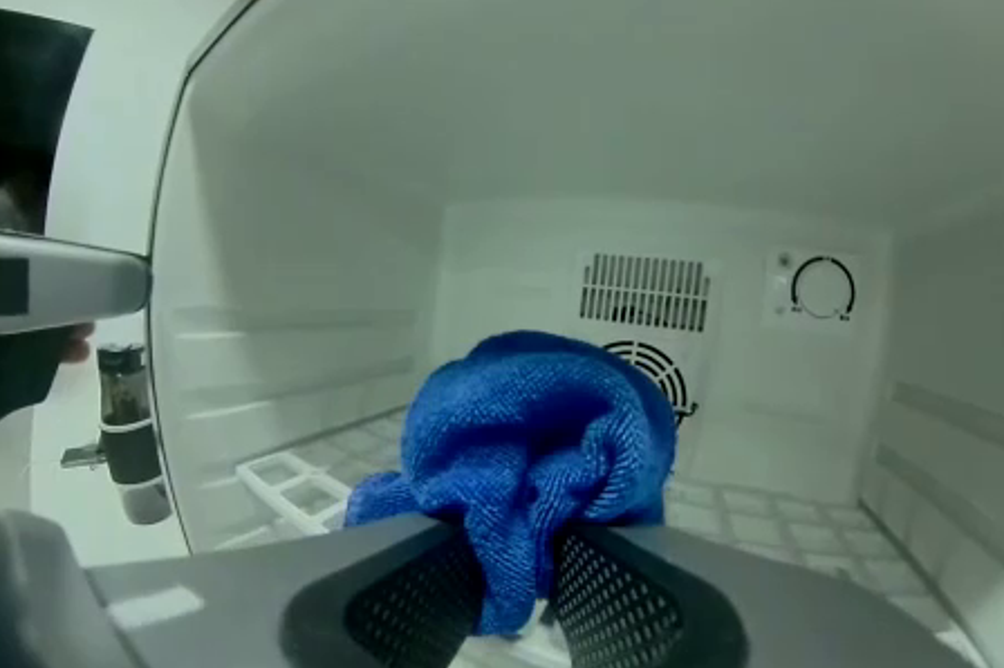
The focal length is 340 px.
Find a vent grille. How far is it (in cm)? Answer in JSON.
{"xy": [624, 290], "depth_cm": 23.0}
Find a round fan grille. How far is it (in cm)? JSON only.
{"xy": [644, 357], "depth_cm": 22.3}
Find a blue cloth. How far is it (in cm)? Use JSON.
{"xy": [541, 433], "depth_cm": 8.9}
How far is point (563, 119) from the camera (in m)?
0.138
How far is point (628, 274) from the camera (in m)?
0.228
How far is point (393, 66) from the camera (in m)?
0.100
